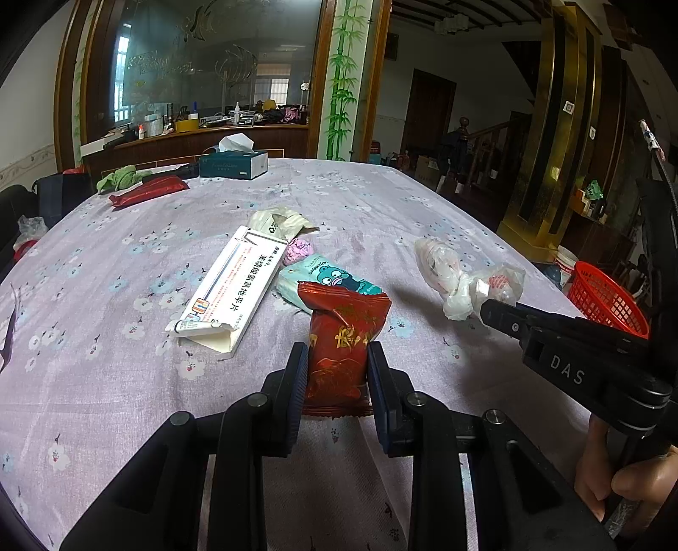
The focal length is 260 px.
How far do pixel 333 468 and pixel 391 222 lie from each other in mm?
341

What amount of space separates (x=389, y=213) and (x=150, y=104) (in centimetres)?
132.7

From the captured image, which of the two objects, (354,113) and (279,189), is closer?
(279,189)

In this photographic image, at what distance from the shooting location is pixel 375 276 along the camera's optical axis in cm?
26.1

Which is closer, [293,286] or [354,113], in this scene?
[293,286]

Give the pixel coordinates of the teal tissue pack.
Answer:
[326, 282]

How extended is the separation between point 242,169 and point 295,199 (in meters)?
0.18

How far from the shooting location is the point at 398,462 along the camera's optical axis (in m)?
0.12

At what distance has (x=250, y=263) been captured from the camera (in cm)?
20.2

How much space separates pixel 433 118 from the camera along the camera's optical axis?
13.276 ft

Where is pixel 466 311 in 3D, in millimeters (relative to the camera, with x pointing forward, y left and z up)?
(175, -95, -22)

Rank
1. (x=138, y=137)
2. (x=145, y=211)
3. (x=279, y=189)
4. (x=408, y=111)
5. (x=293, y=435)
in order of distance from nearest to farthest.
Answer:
(x=293, y=435) → (x=145, y=211) → (x=279, y=189) → (x=138, y=137) → (x=408, y=111)

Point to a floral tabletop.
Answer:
(127, 403)

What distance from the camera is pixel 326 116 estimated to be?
1107mm

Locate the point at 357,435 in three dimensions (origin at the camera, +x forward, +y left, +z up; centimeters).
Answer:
(12.8, -1.1, -8.6)

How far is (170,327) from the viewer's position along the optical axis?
151 mm

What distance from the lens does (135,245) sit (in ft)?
0.86

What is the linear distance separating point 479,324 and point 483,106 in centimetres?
582.6

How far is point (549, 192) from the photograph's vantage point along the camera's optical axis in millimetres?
1381
